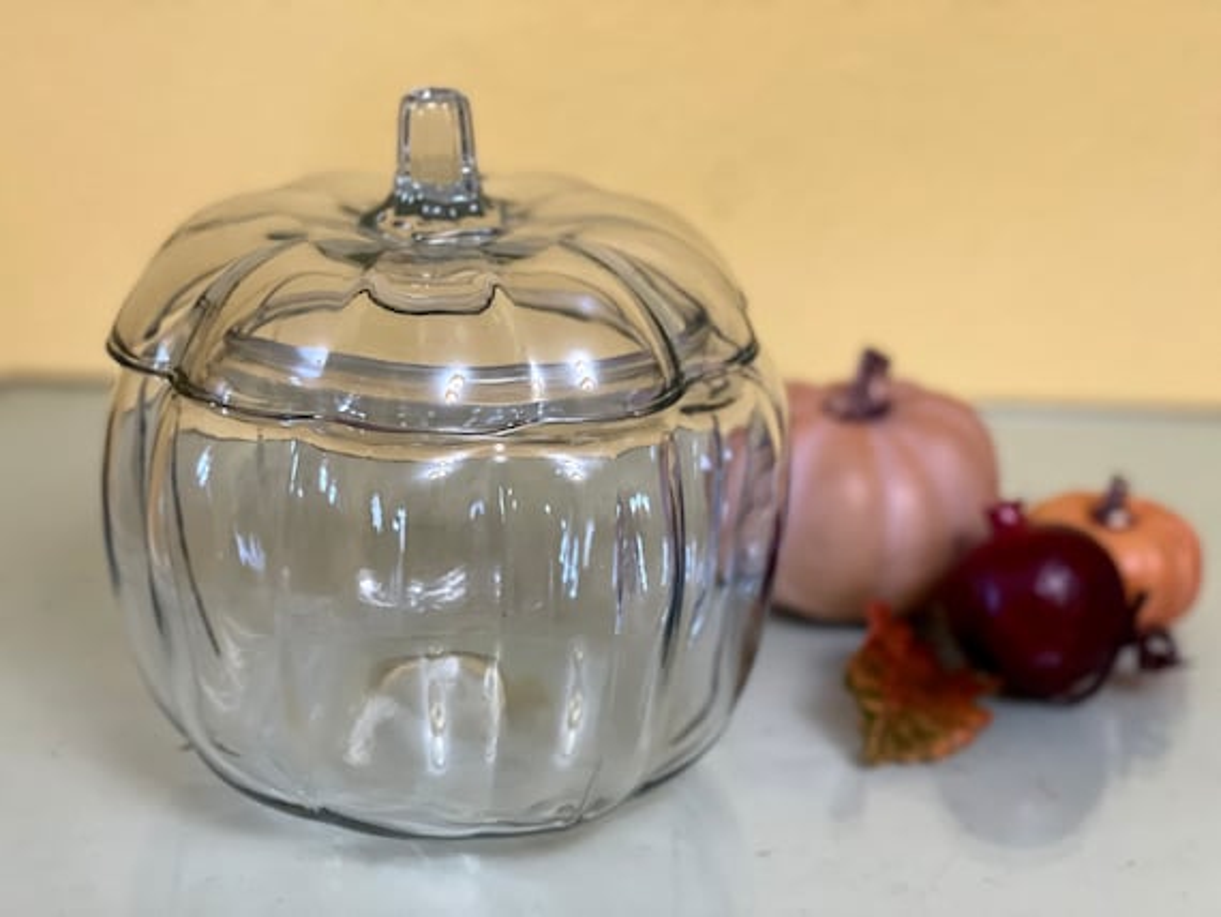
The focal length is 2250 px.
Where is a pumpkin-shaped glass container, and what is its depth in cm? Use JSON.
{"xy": [440, 489], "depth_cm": 71.0}
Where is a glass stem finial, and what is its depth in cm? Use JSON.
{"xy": [435, 157], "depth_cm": 73.9}
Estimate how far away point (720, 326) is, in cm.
72.7
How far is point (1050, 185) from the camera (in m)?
1.053
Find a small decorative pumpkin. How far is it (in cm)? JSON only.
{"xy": [879, 493], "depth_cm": 84.0}
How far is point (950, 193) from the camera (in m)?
1.054
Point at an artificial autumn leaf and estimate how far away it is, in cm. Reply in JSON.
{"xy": [911, 695], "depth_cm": 78.5}
